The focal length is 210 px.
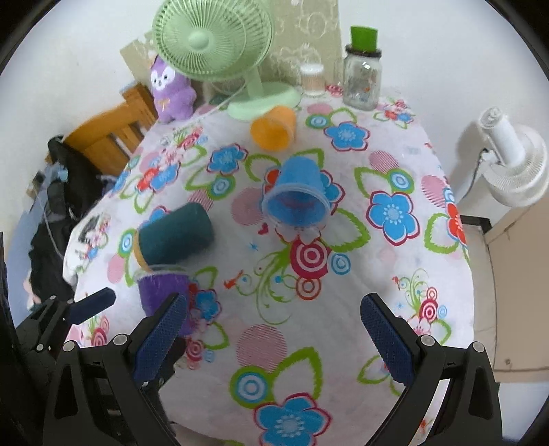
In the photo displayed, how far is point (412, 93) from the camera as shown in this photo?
0.39m

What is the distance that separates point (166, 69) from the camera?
362 mm

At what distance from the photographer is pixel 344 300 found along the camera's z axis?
223mm

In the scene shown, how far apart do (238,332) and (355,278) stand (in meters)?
0.15

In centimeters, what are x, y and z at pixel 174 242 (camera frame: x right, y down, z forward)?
(-12.5, 0.9, 24.8)

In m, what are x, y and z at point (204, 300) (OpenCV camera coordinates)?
(-0.088, 0.085, 0.254)

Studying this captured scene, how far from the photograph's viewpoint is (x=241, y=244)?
280mm

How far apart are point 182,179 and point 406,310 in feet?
1.36

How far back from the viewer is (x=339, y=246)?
0.830 ft

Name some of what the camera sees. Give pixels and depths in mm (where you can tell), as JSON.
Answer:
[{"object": "purple cup", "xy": [165, 292]}, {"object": "green lid", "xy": [364, 39]}, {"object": "purple plush toy", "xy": [172, 93], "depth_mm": 406}, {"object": "white fan", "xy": [511, 165]}, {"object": "blue cup", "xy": [297, 199], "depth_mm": 288}, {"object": "orange cup", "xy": [273, 129], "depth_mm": 333}]

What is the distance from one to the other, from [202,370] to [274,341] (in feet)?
0.33

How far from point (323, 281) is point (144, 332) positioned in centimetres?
20.3

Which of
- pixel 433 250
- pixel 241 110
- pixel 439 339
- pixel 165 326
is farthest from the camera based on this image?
pixel 241 110

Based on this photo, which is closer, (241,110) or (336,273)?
(336,273)

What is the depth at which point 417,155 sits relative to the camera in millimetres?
294

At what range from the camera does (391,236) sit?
0.802ft

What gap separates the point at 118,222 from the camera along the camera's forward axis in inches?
13.96

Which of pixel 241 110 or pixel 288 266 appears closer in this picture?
pixel 288 266
